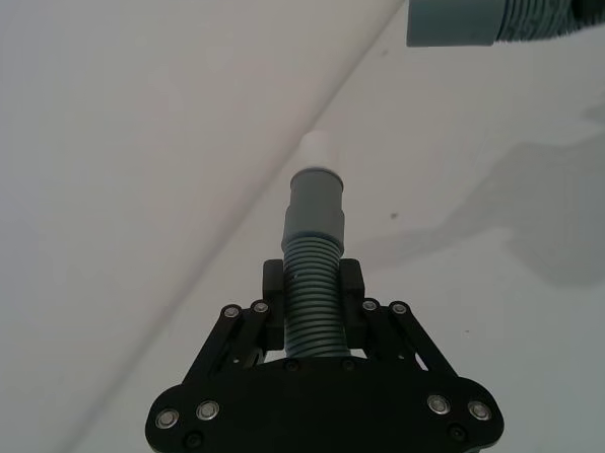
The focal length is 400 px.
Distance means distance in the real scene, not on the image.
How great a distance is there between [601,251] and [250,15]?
1.285 feet

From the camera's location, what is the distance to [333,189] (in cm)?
16.9

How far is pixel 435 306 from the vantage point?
23.3 centimetres

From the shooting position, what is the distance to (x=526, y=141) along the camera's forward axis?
1.009 ft

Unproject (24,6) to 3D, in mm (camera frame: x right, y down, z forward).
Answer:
(-204, -162, 288)

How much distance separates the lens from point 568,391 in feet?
0.592

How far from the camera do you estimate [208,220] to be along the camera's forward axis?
404 millimetres

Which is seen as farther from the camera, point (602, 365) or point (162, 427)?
point (602, 365)

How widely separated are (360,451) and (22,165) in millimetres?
319

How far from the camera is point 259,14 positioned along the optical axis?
0.440 metres

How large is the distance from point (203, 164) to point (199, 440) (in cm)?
34.4

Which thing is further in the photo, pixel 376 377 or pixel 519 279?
pixel 519 279

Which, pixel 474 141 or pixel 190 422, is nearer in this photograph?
pixel 190 422

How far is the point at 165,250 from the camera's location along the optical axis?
37.5cm

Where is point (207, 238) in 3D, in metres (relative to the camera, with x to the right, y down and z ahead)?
(-0.096, 0.012, 0.402)

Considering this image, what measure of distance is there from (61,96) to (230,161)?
16.6 cm

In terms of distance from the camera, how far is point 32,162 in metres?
0.296

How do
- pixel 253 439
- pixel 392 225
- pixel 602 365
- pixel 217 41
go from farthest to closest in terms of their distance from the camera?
1. pixel 217 41
2. pixel 392 225
3. pixel 602 365
4. pixel 253 439

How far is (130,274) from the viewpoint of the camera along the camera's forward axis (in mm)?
355

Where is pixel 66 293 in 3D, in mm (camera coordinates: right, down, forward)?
(-193, 55, 322)

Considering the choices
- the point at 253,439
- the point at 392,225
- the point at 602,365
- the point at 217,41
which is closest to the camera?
the point at 253,439

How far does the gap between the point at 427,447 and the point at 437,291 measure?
0.552 ft

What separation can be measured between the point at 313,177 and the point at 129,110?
24.7 centimetres
